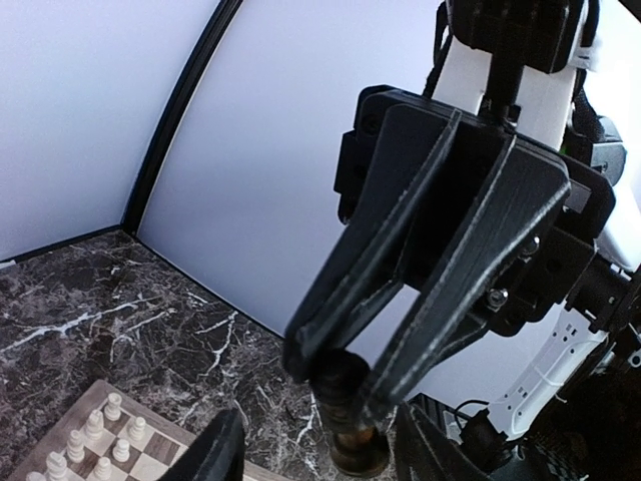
[request] please estimate depth for the spot at column 370, row 223
Report lengths in meters. Format: JSON
[reply] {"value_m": 0.075}
[request] How far is the spot at column 353, row 141 from me, looking through this camera (meters)? Format: JSON
[reply] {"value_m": 0.123}
[request] Camera distance of the spot at column 426, row 57 (meters)? Format: JSON
[reply] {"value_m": 0.523}
[request] Determine whether the spot at column 535, row 78 is positioned farther from the camera than the spot at column 45, row 434. Format: JSON
[reply] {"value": false}
[request] Measure how far the spot at column 45, row 434 and the spot at column 370, row 223 are from each other. Report lengths in meters. Format: JSON
[reply] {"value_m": 0.370}
[request] Which is farther from the spot the photo was taken from, the spot at column 454, row 209 or the spot at column 62, row 143? Format: JSON
[reply] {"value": "spot at column 62, row 143"}
